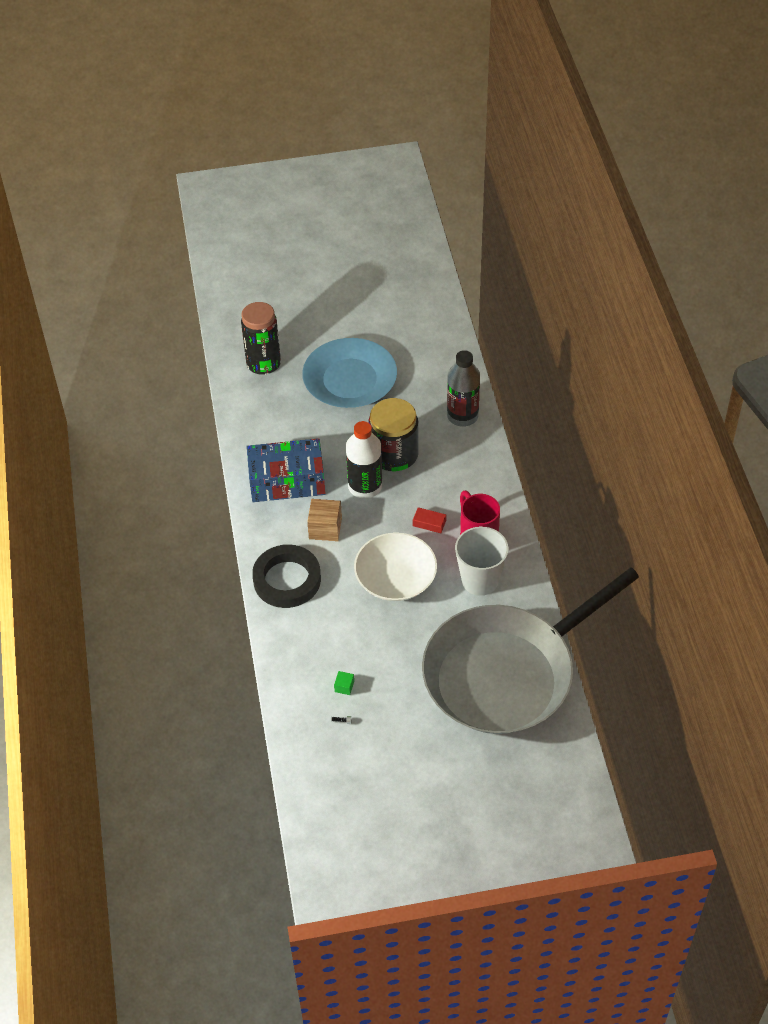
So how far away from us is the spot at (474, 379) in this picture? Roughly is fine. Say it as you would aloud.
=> two hundred eighty-five centimetres
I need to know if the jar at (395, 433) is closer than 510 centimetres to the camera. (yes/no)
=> yes
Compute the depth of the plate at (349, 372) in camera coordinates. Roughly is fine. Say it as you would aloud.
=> three hundred one centimetres
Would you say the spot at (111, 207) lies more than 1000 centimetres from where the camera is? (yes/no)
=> no
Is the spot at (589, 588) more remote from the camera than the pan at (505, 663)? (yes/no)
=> yes
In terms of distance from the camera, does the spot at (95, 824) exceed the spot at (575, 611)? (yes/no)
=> yes
